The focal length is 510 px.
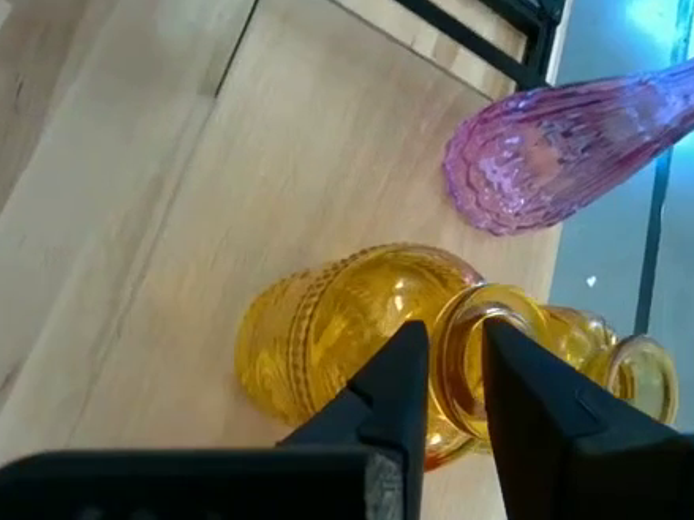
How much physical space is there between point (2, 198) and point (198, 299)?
7.18 inches

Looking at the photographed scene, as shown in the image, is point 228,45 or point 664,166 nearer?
point 228,45

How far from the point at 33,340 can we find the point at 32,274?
0.038 m

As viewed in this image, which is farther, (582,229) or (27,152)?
(582,229)

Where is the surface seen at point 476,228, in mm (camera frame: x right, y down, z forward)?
(68, -17, 264)

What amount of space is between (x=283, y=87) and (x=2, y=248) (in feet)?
0.647

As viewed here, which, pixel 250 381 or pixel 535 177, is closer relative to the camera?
pixel 250 381

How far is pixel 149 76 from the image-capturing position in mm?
355

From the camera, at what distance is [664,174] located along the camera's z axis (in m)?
1.886

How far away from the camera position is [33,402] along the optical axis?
0.310 meters

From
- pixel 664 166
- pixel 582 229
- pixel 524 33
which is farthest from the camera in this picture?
pixel 664 166

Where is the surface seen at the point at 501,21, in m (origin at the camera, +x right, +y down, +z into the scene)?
(0.152, -0.235, 0.485)

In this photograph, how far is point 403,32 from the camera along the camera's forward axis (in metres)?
0.438

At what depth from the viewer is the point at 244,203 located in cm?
21.9

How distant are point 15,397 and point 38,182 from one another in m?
0.123

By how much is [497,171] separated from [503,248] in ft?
0.178

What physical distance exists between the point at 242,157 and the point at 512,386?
0.170 m

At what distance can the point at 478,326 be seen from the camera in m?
0.113

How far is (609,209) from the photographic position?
1.735 meters

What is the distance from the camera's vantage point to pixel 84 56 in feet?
1.120

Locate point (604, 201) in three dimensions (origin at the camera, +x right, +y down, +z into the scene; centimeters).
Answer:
(92.3, -21.0, 173.6)

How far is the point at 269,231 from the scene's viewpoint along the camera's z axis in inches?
8.74

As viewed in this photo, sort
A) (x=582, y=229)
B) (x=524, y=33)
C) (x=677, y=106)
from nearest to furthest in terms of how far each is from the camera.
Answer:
(x=677, y=106)
(x=524, y=33)
(x=582, y=229)
